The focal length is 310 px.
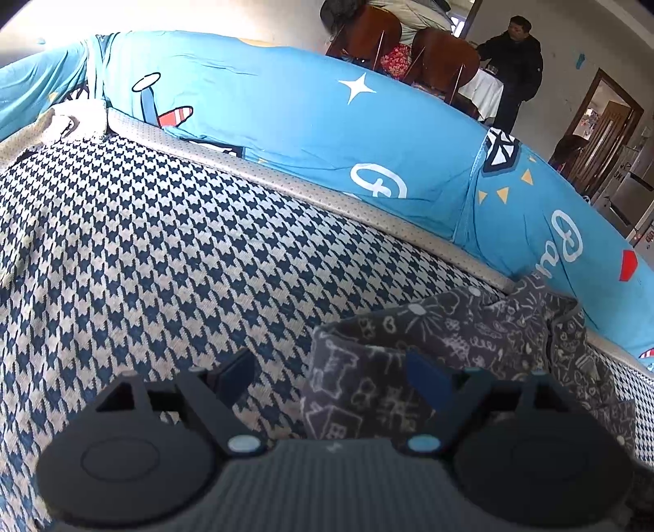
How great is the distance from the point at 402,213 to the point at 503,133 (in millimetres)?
190

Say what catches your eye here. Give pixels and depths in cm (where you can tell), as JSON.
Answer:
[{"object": "bright blue cushion cover", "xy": [285, 118], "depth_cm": 35.3}, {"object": "houndstooth-covered sofa seat", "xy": [155, 253], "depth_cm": 24.7}, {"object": "doorway", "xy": [600, 127]}]

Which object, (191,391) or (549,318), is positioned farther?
(549,318)

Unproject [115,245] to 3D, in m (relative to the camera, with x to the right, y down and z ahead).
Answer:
(-0.208, -0.036, 0.236)

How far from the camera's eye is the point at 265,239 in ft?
0.98

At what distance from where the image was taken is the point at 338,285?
288 mm

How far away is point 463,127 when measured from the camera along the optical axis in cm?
32.4

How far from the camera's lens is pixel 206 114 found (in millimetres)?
364

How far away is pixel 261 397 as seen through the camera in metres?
0.20

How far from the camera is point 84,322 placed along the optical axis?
0.593 ft

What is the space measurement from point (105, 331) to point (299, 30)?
1.59 m

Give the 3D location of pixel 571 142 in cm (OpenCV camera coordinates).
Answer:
(174.9, -103.1, 155.1)

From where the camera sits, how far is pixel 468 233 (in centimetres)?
37.1

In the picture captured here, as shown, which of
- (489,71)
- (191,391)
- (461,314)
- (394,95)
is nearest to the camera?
(191,391)

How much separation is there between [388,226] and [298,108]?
19.3 centimetres

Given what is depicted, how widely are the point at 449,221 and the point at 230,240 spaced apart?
0.879ft

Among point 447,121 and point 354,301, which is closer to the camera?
point 354,301

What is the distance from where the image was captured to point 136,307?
209 mm
